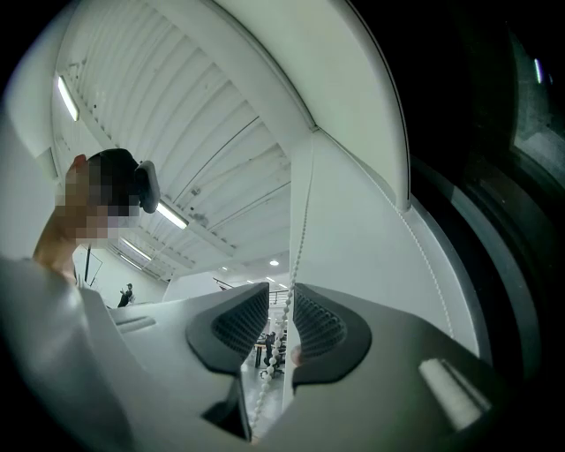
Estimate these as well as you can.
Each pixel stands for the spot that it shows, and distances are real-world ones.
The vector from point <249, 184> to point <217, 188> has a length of 0.4 m.
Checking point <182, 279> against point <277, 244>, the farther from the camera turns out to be point <182, 279>.
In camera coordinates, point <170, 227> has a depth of 2.2 m.
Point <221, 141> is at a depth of 1.1 m.
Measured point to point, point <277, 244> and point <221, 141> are 1.5 m apart.
